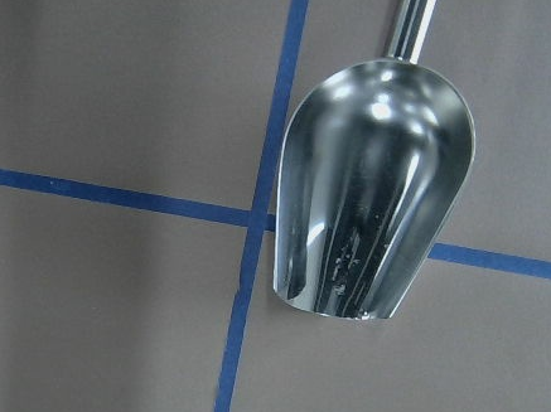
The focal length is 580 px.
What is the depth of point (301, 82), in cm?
34.0
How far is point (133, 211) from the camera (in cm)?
35.4
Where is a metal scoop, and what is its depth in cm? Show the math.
Pixel: (377, 153)
Endpoints: (305, 99), (465, 176)
Span in the image = √((465 − 305)² + (176 − 99)²) = 178 px
Actual span ≈ 9.2 cm
Distance = focal length × actual span / span in the image = 580 × 9.2 / 178 = 30.0 cm
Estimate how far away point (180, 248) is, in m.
0.355
